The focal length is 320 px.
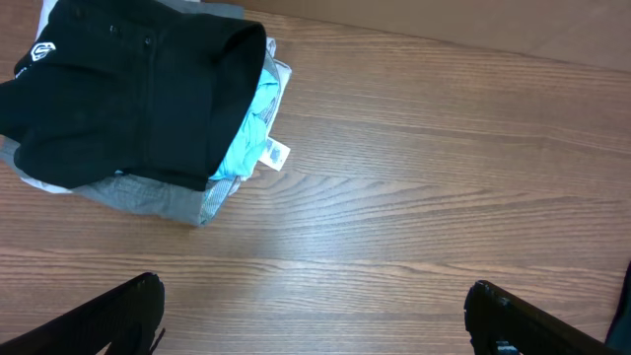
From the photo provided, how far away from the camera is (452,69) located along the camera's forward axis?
0.55 metres

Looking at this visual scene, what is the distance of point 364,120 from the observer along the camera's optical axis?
0.50m

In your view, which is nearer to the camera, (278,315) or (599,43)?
(278,315)

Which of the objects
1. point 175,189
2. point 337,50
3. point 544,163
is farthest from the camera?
point 544,163

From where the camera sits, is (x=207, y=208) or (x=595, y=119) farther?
(x=595, y=119)

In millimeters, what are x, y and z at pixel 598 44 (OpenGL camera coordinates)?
(477, 225, -537)

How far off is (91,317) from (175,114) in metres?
0.28

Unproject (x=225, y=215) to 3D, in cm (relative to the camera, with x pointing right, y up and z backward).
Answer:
(-12.5, -5.1, -43.9)

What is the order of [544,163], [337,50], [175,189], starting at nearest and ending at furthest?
[175,189] → [337,50] → [544,163]

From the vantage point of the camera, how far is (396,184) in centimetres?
49.3

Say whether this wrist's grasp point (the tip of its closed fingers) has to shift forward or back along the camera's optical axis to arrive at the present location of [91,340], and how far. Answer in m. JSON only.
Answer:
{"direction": "back", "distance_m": 0.030}

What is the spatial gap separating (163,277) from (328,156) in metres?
0.28

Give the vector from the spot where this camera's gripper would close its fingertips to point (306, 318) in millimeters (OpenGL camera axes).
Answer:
(-13, -157, -341)

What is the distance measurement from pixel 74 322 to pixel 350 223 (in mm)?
420

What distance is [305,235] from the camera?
0.45m

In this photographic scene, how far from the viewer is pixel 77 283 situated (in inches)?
15.46

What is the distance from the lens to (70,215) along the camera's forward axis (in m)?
0.40

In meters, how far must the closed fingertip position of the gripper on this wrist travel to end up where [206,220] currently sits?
0.30

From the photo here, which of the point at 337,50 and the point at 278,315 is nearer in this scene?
the point at 278,315

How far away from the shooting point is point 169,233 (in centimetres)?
42.2

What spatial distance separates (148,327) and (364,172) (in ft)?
1.38

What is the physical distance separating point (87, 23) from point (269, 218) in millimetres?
298

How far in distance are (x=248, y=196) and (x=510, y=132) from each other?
0.45 meters

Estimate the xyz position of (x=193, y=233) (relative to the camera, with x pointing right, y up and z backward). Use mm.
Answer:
(-164, -74, -427)

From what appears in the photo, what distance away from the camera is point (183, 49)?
323mm

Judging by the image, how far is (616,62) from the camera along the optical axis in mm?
589

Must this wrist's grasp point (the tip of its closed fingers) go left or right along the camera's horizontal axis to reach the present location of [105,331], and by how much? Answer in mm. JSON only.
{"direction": "left", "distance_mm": 45}
